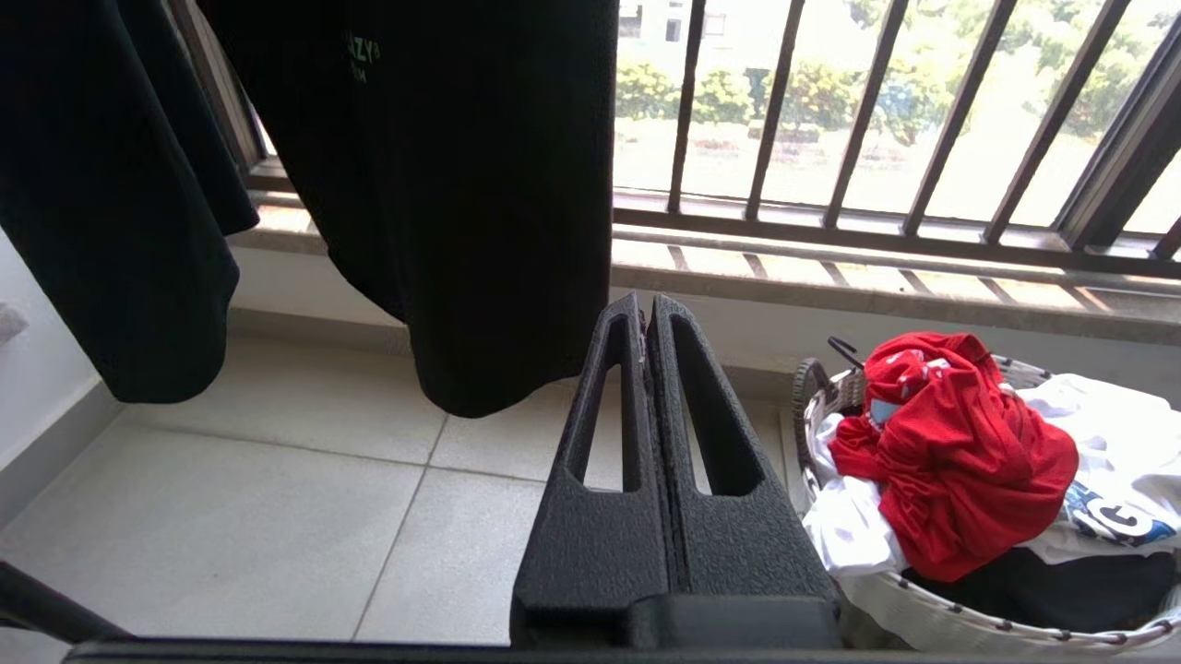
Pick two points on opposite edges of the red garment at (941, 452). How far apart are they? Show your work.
Physical size ≈ 16.7 cm
Opposite edges: (881, 500), (1015, 396)
Apparent size = √((1015 - 881)² + (500 - 396)²) = 170 px
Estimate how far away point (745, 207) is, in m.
0.968
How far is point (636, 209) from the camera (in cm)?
97.7
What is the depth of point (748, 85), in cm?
87.0
